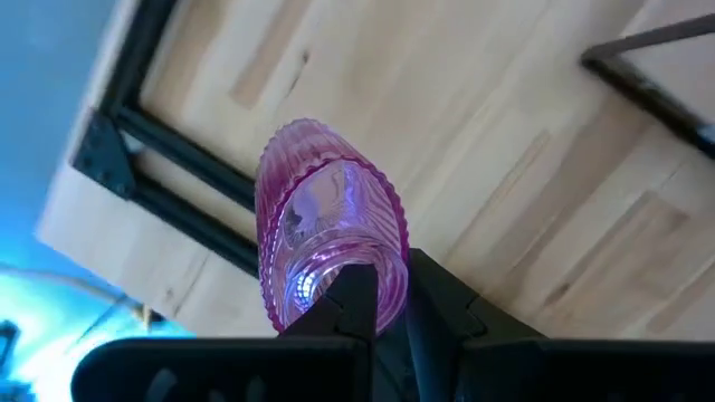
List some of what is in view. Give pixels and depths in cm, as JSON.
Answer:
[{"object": "held vase", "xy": [324, 223], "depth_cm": 9.3}]

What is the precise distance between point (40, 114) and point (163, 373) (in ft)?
1.415

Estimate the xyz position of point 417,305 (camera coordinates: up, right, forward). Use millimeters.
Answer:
(-23, 13, 81)

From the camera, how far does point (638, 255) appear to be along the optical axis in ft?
1.012

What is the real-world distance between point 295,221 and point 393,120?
223 mm

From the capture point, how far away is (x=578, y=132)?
28.7 centimetres

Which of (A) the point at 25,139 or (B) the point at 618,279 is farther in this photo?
(A) the point at 25,139

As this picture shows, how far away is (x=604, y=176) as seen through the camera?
29.3cm

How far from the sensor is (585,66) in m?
0.273

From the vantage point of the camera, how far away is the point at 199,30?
29.7 cm

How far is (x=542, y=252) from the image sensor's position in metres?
0.318

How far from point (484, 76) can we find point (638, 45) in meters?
0.097

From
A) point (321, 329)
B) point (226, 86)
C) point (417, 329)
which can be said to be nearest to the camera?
point (321, 329)

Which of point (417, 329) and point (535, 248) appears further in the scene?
point (535, 248)

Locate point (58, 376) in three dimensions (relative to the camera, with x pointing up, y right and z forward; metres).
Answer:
(-0.212, -0.369, 0.439)

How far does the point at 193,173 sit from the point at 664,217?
0.401 m

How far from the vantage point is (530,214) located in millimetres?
309

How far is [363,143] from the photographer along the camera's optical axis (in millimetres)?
309
